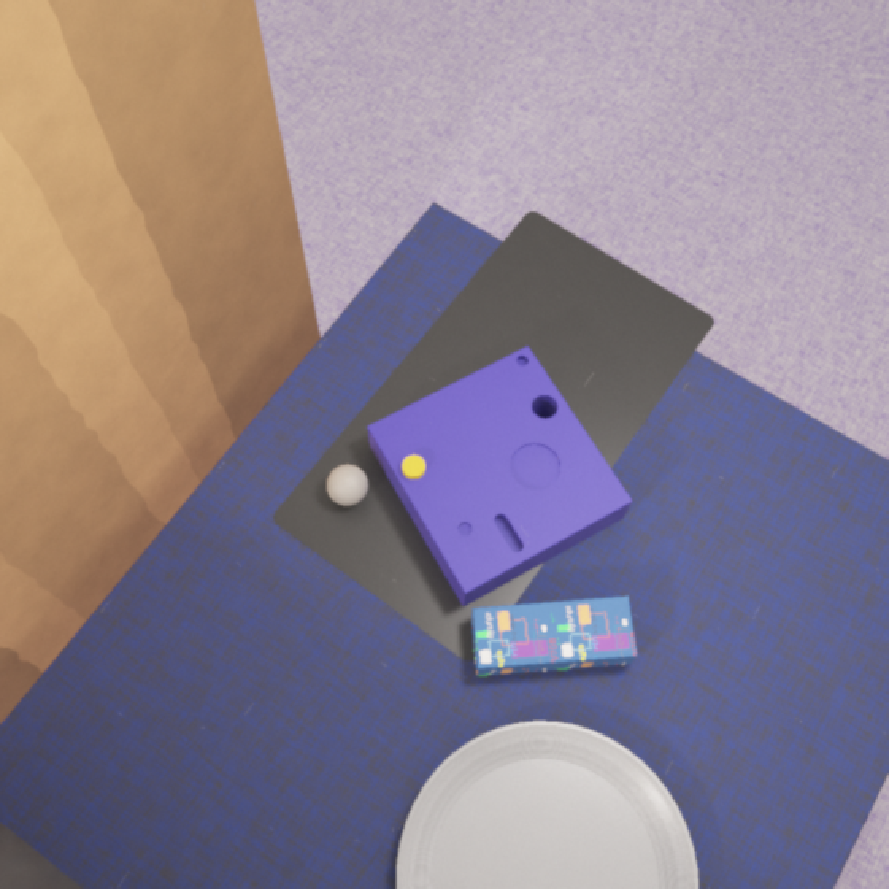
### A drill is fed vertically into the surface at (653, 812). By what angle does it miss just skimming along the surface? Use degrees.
approximately 59 degrees

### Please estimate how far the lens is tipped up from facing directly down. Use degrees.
approximately 23 degrees

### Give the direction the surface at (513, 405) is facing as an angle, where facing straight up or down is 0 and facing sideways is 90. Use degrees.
approximately 0 degrees

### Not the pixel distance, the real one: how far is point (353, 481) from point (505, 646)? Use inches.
approximately 9 in

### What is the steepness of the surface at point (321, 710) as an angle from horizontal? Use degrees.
approximately 0 degrees

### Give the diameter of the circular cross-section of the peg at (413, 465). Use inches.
approximately 1 in

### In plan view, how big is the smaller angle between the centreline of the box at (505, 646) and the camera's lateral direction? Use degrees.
approximately 5 degrees

